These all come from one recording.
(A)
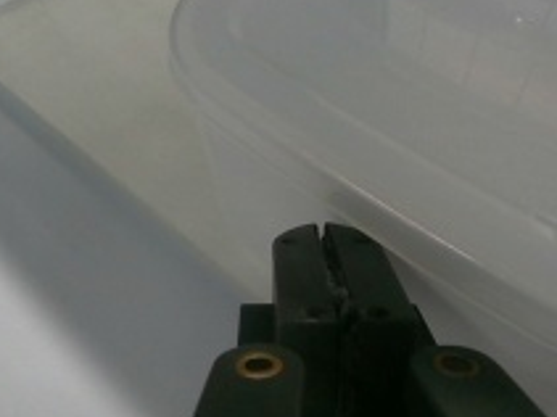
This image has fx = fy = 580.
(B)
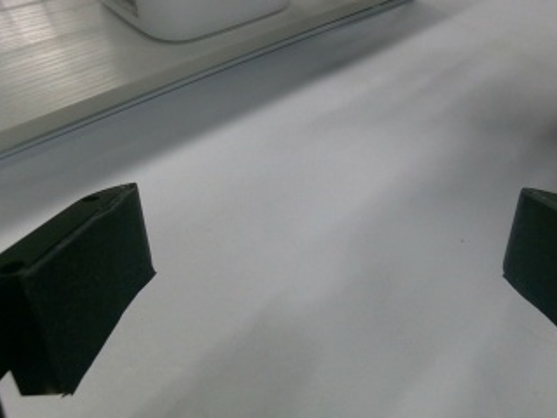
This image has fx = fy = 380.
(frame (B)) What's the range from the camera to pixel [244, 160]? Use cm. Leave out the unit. 19.5
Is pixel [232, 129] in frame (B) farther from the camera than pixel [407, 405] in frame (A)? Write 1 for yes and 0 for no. 1
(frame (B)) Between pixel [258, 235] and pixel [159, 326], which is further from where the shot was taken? pixel [258, 235]
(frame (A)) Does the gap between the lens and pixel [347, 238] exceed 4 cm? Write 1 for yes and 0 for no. 1
